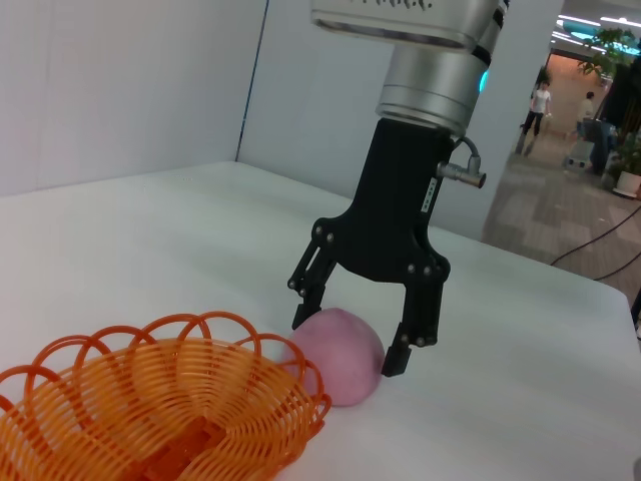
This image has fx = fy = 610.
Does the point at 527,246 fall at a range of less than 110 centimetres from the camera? No.
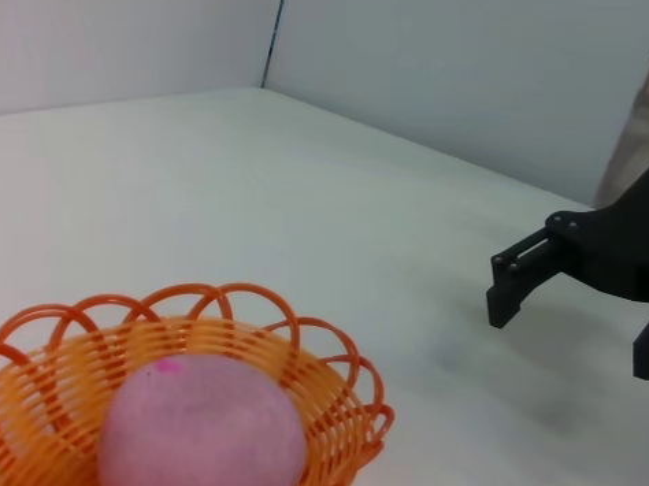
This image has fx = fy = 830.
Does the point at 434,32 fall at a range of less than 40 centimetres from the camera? No.
